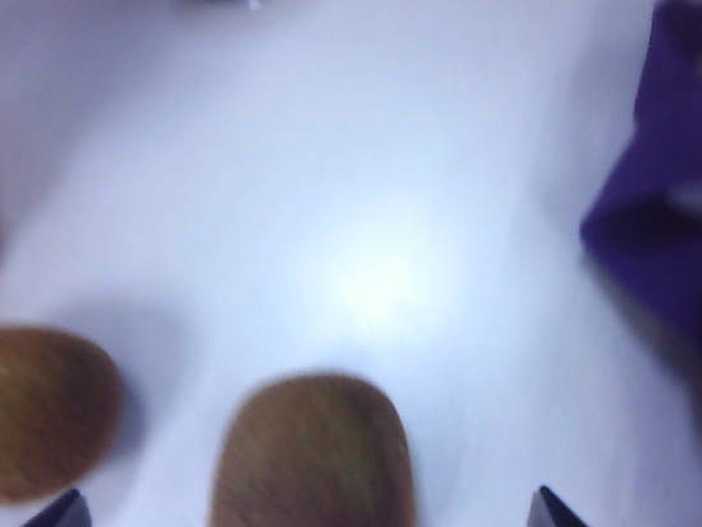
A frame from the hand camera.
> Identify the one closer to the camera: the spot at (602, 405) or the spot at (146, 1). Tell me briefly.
The spot at (602, 405), I think.
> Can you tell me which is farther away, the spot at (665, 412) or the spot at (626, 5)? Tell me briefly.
The spot at (626, 5), it's more distant.
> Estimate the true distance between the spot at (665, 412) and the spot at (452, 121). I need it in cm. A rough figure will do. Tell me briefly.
That's roughly 14 centimeters.
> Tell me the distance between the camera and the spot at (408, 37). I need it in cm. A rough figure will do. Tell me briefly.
It's 26 centimeters away.
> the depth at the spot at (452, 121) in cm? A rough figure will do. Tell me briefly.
It's 24 centimeters away.
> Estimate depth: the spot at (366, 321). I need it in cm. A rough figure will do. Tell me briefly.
22 centimeters.
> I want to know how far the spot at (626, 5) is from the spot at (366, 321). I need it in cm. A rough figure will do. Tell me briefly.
Best guess: 18 centimeters.
